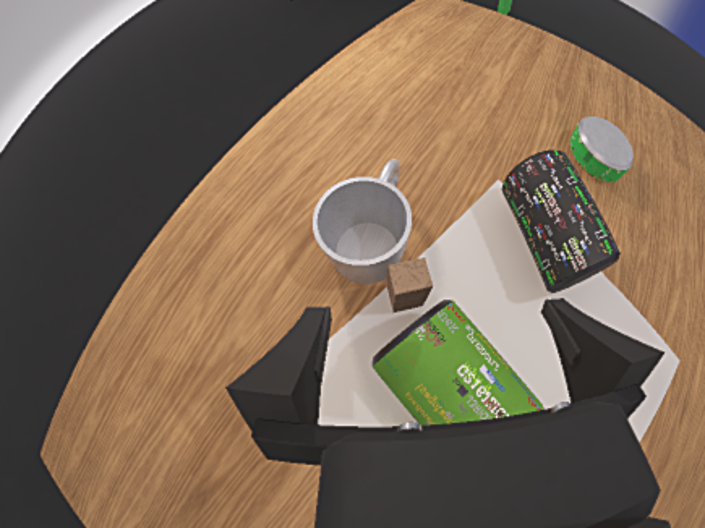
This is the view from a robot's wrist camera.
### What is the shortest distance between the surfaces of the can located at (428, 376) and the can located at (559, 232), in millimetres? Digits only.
73

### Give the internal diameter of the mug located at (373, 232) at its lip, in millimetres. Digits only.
65

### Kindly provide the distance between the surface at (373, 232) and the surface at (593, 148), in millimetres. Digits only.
267

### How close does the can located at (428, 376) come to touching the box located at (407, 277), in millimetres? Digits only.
11

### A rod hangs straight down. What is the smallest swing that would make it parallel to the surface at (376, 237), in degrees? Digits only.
90

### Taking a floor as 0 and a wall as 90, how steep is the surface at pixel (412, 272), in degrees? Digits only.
0

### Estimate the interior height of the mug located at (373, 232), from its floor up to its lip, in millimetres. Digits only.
61

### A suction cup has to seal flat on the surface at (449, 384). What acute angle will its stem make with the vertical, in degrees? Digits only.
12

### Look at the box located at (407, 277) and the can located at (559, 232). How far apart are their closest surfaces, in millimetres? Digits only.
99

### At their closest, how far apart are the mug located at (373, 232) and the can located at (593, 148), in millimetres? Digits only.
222

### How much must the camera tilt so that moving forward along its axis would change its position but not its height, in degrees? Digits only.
69

